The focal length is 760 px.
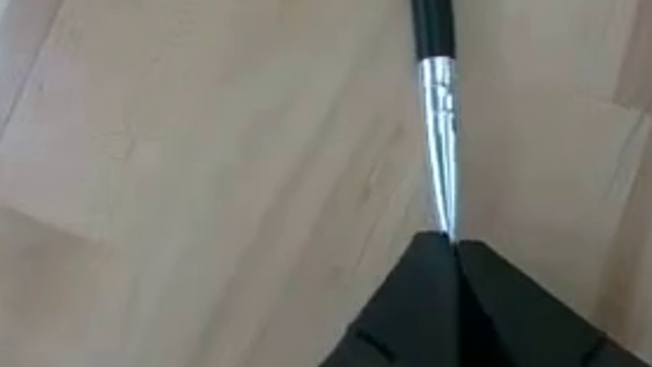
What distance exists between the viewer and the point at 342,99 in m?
0.086

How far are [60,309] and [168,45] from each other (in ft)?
0.113

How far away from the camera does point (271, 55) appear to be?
0.089 m

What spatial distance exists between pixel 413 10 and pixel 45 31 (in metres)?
0.048

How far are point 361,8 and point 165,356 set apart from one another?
1.80 inches

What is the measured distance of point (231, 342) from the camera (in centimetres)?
8.8

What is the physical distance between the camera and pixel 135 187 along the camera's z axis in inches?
3.69

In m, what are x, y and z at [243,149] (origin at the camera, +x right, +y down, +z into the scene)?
(-0.009, -0.004, 0.089)

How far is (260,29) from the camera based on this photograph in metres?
0.090

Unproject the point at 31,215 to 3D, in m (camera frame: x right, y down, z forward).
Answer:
(-0.036, 0.004, 0.098)

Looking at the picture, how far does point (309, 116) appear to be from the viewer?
0.087 m

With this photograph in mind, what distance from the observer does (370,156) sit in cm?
8.4

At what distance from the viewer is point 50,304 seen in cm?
9.6

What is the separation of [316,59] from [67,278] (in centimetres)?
4.0

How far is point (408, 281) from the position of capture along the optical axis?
85 millimetres

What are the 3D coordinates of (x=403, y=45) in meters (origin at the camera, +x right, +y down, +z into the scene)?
(0.009, -0.015, 0.084)
